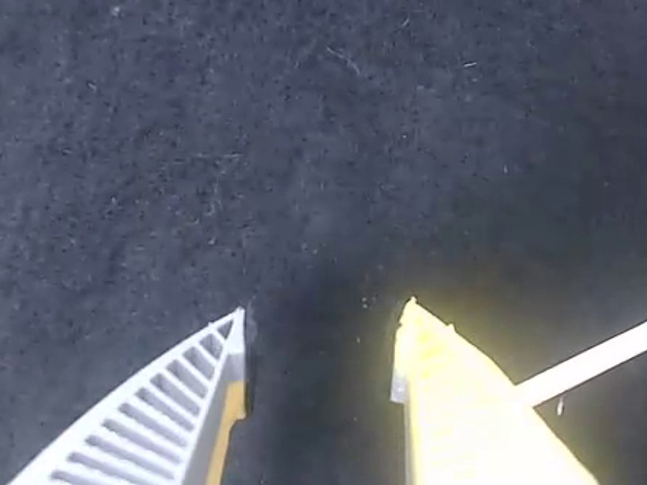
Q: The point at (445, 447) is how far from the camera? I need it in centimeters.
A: 9.2 centimeters
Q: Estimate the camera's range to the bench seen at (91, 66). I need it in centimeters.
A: 15.0 centimeters
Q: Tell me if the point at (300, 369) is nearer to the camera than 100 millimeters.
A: no
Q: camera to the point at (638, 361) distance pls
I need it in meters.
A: 0.158 meters
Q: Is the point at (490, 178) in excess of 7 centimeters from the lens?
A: yes
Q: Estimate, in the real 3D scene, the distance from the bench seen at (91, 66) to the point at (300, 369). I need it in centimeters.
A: 8.3 centimeters
